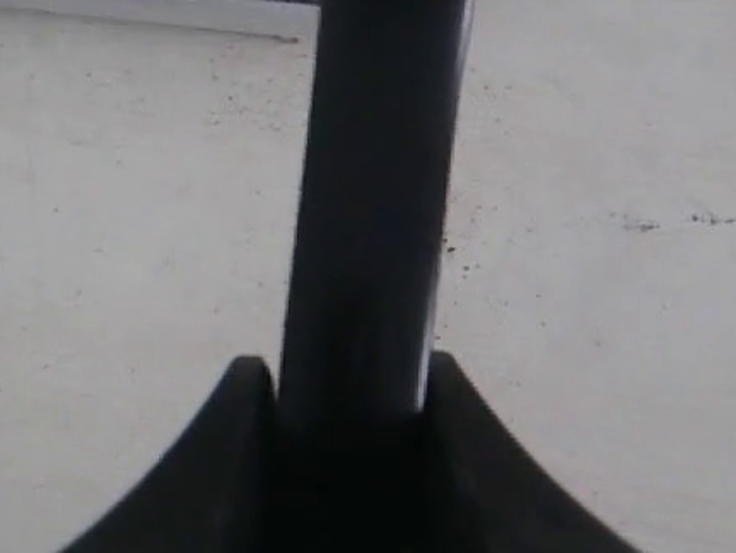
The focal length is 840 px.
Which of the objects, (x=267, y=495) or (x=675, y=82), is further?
(x=675, y=82)

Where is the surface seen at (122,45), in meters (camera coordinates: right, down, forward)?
(-0.059, -0.055, 0.195)

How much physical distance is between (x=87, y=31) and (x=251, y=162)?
50mm

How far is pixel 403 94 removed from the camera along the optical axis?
0.087m

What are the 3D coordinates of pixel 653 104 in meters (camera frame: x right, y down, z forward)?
(0.066, -0.040, 0.194)

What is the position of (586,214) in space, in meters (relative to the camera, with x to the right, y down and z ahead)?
(0.051, -0.015, 0.198)

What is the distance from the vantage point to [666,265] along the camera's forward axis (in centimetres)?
19.9

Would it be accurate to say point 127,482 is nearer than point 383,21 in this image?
No

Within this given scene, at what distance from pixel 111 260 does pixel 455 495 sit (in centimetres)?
13.9

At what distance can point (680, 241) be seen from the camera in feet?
0.650

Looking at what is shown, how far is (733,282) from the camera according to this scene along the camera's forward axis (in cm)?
19.9

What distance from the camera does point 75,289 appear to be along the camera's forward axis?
203 mm

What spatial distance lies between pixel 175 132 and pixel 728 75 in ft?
0.423

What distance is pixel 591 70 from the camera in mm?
193

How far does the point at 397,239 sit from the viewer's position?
90 millimetres

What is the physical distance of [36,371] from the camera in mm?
206

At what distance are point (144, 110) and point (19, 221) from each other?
0.041 metres

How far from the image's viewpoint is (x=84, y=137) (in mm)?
198

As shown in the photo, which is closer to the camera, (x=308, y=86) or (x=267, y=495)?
(x=267, y=495)

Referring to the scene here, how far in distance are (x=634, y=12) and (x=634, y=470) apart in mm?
106

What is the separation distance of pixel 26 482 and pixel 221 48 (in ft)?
0.379
